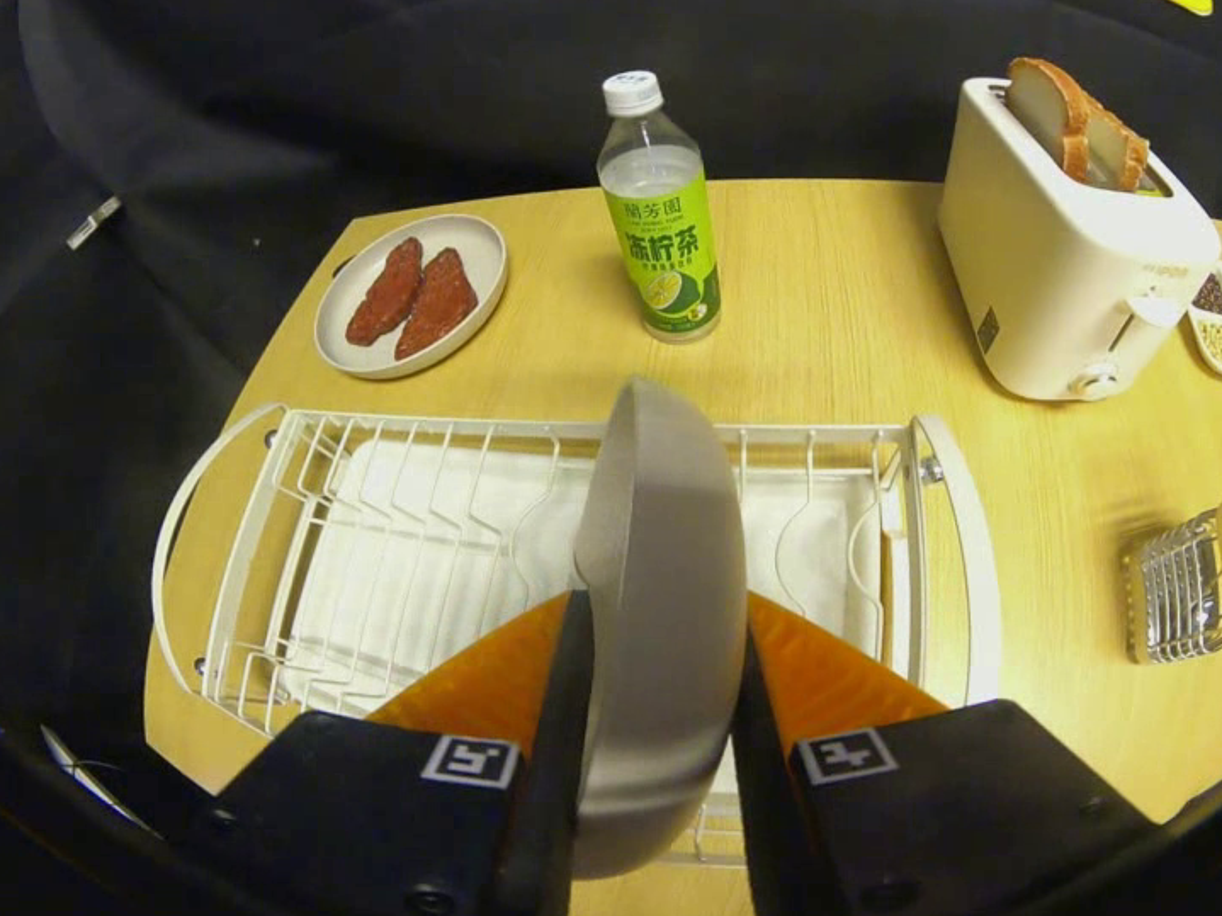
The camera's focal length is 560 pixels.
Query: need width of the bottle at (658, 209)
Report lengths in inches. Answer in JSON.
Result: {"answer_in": 2.2}
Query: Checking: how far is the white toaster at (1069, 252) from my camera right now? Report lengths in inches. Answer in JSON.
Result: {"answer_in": 8.7}
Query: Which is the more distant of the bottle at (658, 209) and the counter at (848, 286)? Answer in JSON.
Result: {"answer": "counter"}
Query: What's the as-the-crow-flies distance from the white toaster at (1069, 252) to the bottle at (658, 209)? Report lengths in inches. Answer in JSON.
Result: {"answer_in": 8.9}
